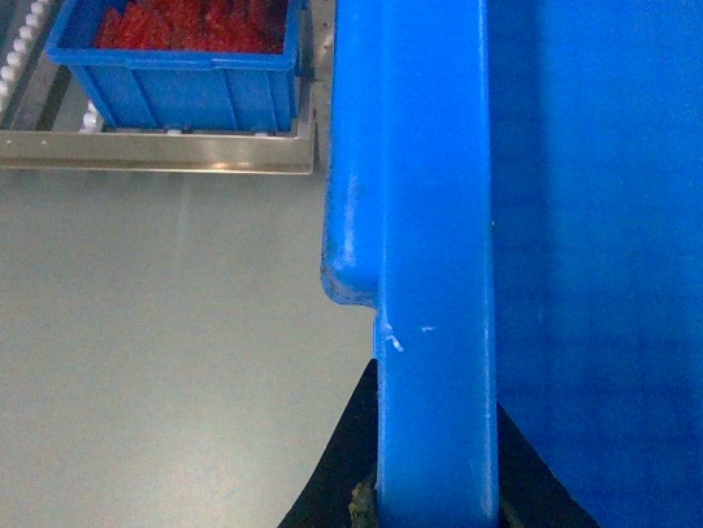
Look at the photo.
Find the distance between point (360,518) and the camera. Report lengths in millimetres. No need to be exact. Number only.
64

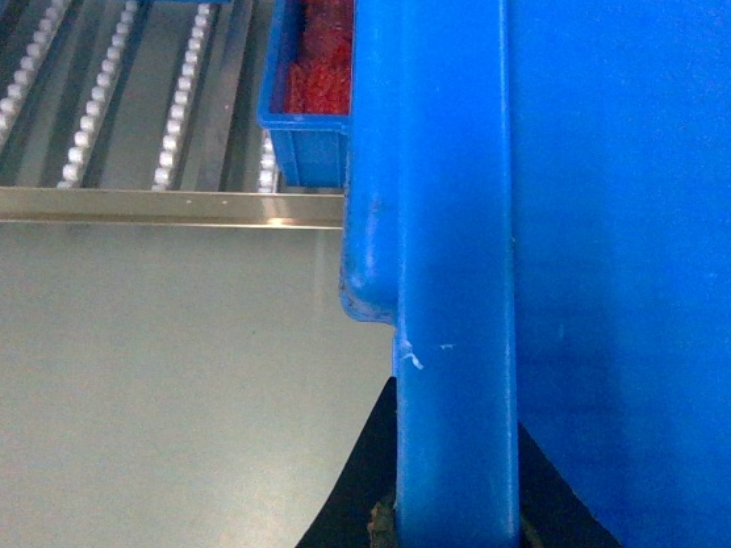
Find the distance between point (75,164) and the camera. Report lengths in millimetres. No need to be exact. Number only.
958

